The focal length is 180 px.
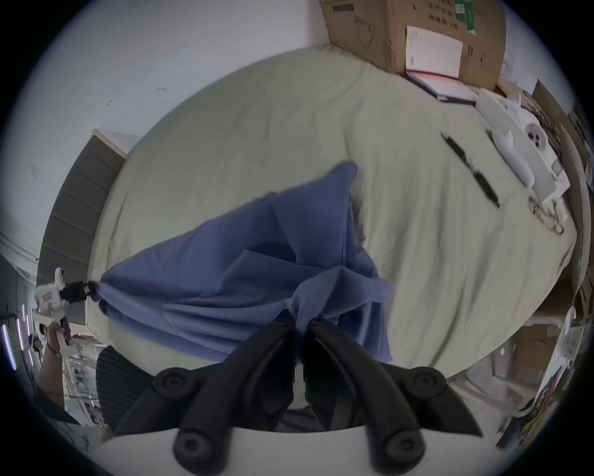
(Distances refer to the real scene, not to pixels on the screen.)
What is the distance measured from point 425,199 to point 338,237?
118 mm

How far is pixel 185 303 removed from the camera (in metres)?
0.20

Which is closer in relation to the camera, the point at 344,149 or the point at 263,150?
the point at 344,149

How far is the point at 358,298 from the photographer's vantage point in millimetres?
132

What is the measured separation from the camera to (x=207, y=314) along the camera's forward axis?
0.19 m

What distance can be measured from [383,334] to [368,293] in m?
0.05

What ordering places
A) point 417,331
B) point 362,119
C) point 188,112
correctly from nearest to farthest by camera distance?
point 417,331, point 362,119, point 188,112

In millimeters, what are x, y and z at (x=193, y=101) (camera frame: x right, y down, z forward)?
(-493, -651, 569)

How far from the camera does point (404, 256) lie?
156 mm

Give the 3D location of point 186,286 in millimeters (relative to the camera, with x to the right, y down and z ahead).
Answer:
(-162, 71, 218)

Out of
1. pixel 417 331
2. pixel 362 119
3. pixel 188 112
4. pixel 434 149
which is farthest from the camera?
pixel 188 112

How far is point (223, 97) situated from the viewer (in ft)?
1.42

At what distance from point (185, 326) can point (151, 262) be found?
14.7cm

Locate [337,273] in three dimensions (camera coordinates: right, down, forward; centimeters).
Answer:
(3.2, 2.8, 13.6)

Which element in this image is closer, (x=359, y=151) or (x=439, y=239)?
(x=439, y=239)

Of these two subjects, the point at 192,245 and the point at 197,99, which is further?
the point at 197,99

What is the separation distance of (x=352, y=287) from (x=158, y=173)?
0.53 meters

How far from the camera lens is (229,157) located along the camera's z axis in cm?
27.5

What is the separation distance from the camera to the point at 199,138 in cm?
34.9

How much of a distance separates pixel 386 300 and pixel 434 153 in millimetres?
218

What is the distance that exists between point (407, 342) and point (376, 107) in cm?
35.2

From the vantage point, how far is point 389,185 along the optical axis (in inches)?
7.31

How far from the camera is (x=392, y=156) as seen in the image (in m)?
0.20
